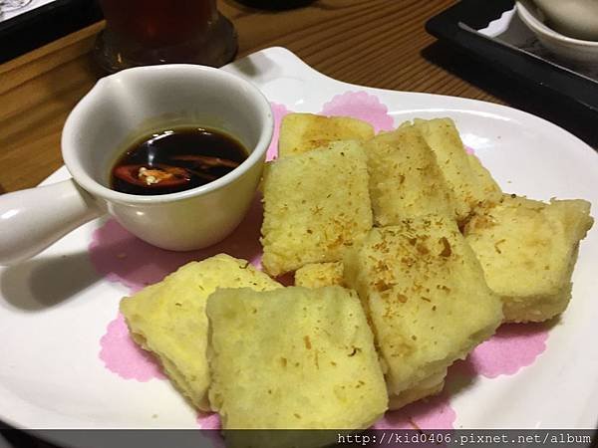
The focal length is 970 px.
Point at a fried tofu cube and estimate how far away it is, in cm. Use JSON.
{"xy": [292, 359], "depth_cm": 27.2}
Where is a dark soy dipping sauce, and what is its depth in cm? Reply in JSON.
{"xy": [175, 161], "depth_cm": 34.0}
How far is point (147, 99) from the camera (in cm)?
34.3
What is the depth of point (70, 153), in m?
0.31
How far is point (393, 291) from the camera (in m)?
0.29
